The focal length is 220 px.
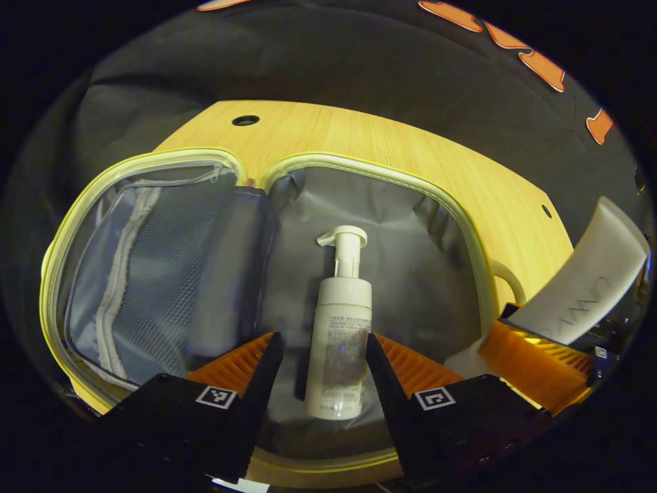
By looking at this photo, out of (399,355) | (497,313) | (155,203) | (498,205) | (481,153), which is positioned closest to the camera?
(399,355)

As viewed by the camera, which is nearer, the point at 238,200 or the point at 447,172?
the point at 238,200

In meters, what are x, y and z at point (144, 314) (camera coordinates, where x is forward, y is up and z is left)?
(0.124, -0.063, 0.151)

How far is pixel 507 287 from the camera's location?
25.9 centimetres

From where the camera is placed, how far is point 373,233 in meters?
0.24

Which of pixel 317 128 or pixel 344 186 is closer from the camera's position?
pixel 344 186

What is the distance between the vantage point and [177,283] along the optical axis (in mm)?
144

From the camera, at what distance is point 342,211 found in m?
0.25

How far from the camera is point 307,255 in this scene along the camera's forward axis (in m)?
0.22

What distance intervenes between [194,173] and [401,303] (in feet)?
0.91

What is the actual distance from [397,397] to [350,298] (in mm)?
93

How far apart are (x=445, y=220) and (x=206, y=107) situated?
66.5cm

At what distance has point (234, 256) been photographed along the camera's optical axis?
139mm

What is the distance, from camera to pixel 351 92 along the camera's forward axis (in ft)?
1.25

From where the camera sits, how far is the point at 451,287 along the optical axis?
20.0cm

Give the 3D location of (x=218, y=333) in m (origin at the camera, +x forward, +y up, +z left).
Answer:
(0.109, -0.058, 0.065)

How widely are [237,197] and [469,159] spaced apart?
55.5 cm

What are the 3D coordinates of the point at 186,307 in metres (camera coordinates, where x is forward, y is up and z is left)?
(0.134, -0.052, 0.106)

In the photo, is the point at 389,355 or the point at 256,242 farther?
the point at 256,242

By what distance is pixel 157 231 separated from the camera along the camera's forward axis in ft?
0.55

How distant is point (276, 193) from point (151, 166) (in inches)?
6.67

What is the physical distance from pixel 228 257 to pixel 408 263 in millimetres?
178

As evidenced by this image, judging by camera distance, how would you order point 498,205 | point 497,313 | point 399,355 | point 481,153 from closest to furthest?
point 399,355 < point 497,313 < point 498,205 < point 481,153
